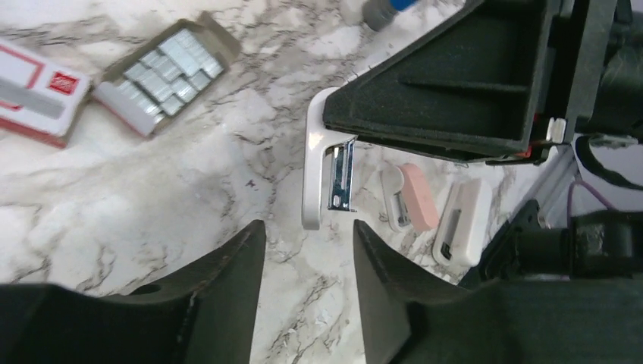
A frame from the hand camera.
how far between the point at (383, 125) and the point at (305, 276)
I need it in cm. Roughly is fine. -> 16
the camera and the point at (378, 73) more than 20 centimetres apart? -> No.
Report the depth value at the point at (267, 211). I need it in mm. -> 243
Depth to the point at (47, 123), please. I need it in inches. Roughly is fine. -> 6
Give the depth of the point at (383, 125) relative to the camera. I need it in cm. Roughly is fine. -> 14
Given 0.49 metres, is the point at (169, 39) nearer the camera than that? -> Yes.
